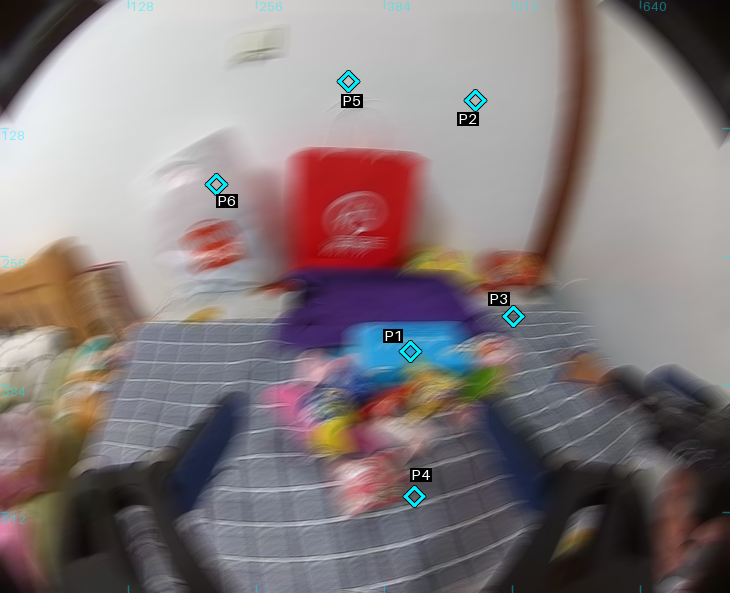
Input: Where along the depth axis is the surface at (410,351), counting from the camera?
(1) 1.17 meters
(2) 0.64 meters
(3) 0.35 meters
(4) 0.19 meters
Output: 3
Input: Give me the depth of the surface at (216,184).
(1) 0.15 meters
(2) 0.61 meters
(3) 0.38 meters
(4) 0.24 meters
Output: 3
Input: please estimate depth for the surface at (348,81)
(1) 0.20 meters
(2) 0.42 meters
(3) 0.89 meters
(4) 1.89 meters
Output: 2
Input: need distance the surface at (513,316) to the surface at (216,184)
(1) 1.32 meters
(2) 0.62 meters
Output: 2
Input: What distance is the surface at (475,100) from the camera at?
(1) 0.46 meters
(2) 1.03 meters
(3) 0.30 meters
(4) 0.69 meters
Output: 1
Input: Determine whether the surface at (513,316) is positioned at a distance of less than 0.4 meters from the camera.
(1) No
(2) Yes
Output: 1
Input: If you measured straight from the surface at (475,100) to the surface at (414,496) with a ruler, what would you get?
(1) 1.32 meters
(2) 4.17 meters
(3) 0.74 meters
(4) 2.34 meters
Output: 3
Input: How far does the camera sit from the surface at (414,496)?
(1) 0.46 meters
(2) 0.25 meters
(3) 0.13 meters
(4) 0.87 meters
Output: 2
